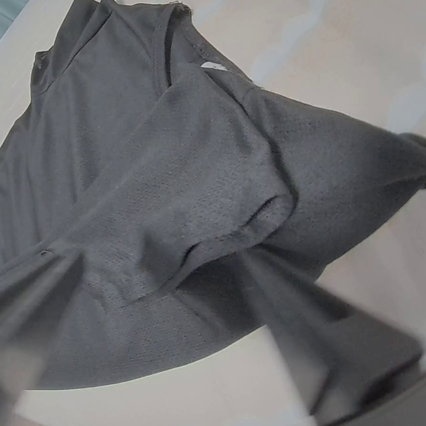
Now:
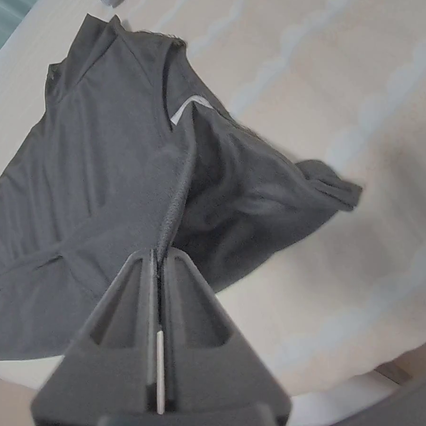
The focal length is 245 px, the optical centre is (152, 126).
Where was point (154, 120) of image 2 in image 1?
[155, 97]
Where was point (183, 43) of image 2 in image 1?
[188, 9]
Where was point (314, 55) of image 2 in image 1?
[351, 7]
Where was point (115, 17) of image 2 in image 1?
out of view
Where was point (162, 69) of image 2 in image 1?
[164, 39]
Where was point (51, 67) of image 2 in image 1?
[39, 55]
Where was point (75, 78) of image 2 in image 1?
[63, 64]
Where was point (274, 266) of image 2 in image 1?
[334, 277]
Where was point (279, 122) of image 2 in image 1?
[320, 85]
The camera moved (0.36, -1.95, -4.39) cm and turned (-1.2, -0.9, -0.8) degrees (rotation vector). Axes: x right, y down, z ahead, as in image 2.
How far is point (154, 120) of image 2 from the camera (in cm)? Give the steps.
In image 1: (155, 97)
Lens distortion: small
Without the rotation = (155, 97) rotated by (1.2, 0.9, 0.8) degrees = (159, 92)
Disparity in y = 92 - 120 = -28 px
Pixels from centre = 92 - 126 = -34 px
Depth = (focal length × move down - pixels from centre × move ahead) / disparity = (245 × (-1.95) - (-34) × (-4.39)) / (-28) = (-477.75 - 149.26) / (-28) = -627.01 / (-28) = 22.4 cm
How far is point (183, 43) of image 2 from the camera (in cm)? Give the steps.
In image 1: (188, 9)
Lens distortion: too large to triangulate
Estimated depth ≈ 23.6 cm
